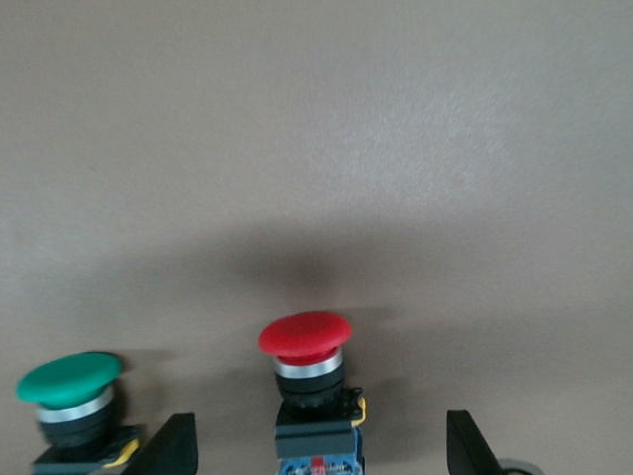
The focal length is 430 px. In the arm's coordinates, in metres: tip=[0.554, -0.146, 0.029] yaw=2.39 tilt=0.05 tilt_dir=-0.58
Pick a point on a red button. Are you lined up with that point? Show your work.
Red button: at (309, 408)
Where the gripper would land: (327, 393)
Gap right in the picture ≈ -0.008 m
Gap up in the picture ≈ -0.006 m
Picture right, in the arm's axes = (cos(yaw), sin(yaw)) = (cos(2.39), sin(2.39)) = (-0.731, 0.683)
Picture up, in the arm's axes = (-sin(yaw), cos(yaw)) = (-0.683, -0.731)
Move = gap right × picture right + gap up × picture up = -0.008 × (-0.731, 0.683) + (-0.006) × (-0.683, -0.731) = (0.010, -0.001) m
Goal = tip + move = (0.554, -0.146) + (0.010, -0.001) = (0.564, -0.147) m
Distance to move = √(0.010² + (-0.001)²) = 0.010 m
Lined up (within 0.02 m)? 0.010 < 0.02, so yes
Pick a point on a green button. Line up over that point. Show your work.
Green button: at (69, 422)
Where the gripper would land: (327, 393)
Gap right in the picture ≈ -0.112 m
Gap up in the picture ≈ -0.010 m
Picture right, in the arm's axes = (cos(yaw), sin(yaw)) = (cos(2.39), sin(2.39)) = (-0.731, 0.683)
Picture up, in the arm's axes = (-sin(yaw), cos(yaw)) = (-0.683, -0.731)
Move = gap right × picture right + gap up × picture up = -0.112 × (-0.731, 0.683) + (-0.010) × (-0.683, -0.731) = (0.089, -0.069) m
Goal = tip + move = (0.554, -0.146) + (0.089, -0.069) = (0.643, -0.215) m
Distance to move = √(0.089² + (-0.069)²) = 0.113 m
Lined up before the move (within 0.02 m)? 0.113 ≥ 0.02, so no
